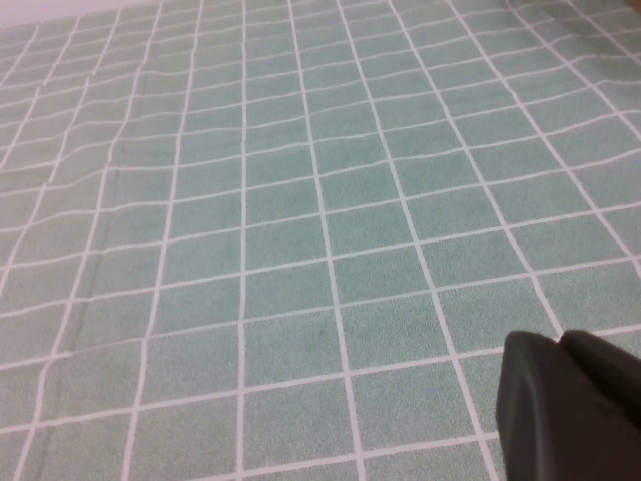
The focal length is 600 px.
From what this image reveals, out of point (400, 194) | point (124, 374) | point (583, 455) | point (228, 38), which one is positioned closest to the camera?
point (583, 455)

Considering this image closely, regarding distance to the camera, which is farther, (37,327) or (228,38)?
(228,38)

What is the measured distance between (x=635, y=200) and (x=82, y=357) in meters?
0.29

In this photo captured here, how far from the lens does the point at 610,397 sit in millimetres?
90

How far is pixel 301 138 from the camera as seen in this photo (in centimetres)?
41.7

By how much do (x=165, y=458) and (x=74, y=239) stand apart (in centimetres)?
17.4

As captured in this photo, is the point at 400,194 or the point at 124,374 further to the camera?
the point at 400,194

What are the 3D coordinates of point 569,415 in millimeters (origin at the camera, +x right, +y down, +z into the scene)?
(35, 23, 84)

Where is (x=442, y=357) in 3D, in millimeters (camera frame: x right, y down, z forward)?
(55, 48, 266)

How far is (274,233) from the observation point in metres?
0.35

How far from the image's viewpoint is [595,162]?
0.34 metres

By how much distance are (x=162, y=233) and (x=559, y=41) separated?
32.2cm

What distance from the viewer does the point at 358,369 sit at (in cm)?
26.9

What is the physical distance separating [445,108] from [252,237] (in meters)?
0.17

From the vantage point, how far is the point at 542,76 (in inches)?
16.61

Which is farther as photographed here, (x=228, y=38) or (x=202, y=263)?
(x=228, y=38)

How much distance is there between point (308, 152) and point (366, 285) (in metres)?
0.13

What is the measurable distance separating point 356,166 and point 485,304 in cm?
13.6

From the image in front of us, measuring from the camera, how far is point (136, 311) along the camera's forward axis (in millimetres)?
318

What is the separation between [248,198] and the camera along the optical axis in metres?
0.38

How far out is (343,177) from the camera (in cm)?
37.6

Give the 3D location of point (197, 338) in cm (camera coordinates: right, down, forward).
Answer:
(-5.8, 4.4, 29.8)

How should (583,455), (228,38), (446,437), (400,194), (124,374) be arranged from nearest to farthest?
(583,455), (446,437), (124,374), (400,194), (228,38)
